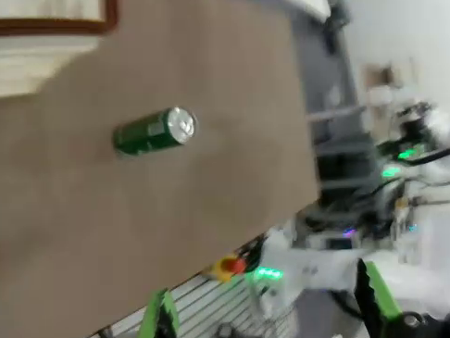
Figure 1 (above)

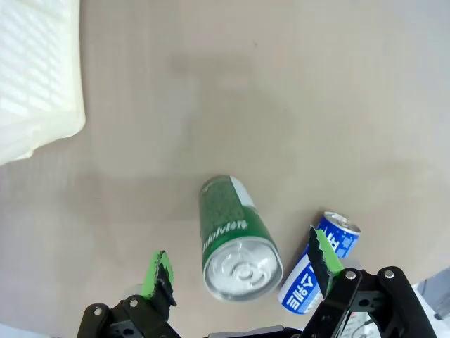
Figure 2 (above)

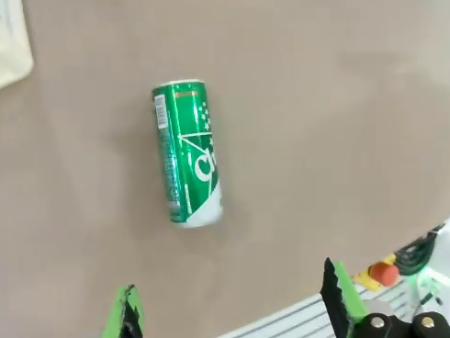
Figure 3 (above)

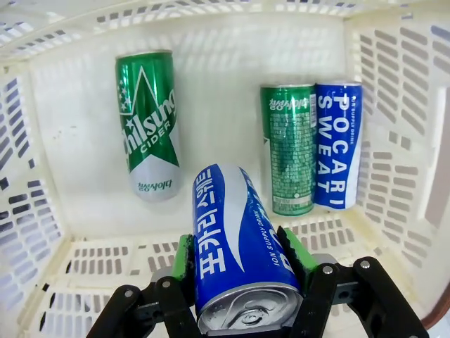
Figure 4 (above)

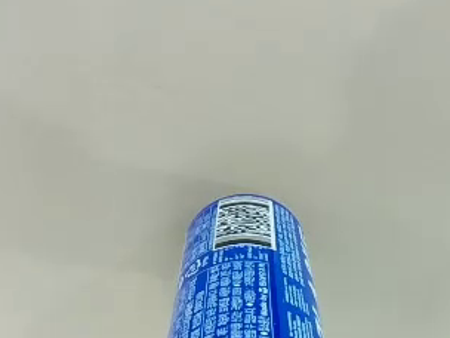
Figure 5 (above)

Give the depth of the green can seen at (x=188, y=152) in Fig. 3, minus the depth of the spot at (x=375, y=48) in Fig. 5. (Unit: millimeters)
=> 97
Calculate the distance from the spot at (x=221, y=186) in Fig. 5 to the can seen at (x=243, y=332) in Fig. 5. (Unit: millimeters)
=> 91
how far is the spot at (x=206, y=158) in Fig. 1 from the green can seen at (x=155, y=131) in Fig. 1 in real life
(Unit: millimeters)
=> 234
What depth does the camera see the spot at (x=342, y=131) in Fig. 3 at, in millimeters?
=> 394
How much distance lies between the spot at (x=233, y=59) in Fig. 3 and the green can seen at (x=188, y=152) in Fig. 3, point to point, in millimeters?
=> 129
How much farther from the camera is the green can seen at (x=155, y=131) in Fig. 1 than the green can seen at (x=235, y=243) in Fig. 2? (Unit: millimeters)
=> 278
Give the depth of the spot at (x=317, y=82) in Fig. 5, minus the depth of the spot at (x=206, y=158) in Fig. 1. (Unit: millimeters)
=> -446
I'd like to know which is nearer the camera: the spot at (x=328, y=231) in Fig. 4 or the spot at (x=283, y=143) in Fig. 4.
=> spot at (x=283, y=143) in Fig. 4
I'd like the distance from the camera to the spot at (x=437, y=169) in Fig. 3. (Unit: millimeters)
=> 446
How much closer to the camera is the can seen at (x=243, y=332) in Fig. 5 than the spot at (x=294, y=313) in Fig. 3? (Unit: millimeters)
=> 402
